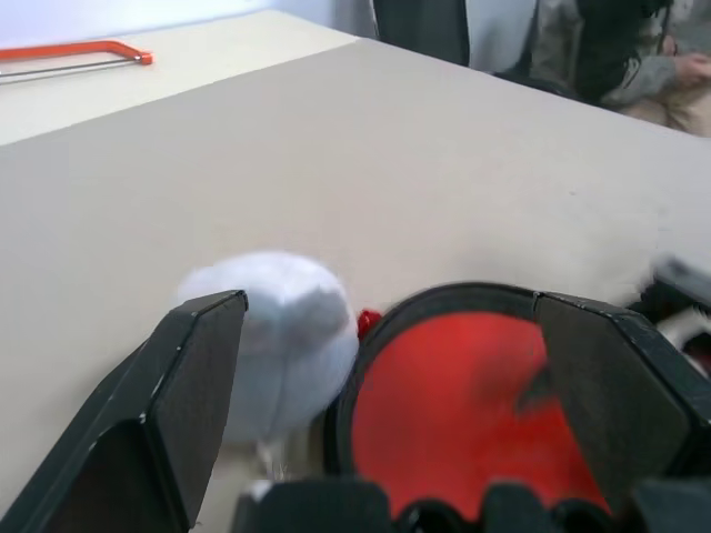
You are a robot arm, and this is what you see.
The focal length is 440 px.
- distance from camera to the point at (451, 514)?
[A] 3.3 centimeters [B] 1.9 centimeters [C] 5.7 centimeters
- [C]
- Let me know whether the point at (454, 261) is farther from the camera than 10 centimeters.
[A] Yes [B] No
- [A]
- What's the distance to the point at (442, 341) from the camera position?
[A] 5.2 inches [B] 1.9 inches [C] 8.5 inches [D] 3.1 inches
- [C]
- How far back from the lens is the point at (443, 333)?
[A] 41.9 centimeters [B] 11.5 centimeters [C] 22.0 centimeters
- [C]
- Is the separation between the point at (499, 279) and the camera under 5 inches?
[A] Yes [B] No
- [B]
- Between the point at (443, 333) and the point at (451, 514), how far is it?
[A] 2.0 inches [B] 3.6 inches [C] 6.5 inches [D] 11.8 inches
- [C]
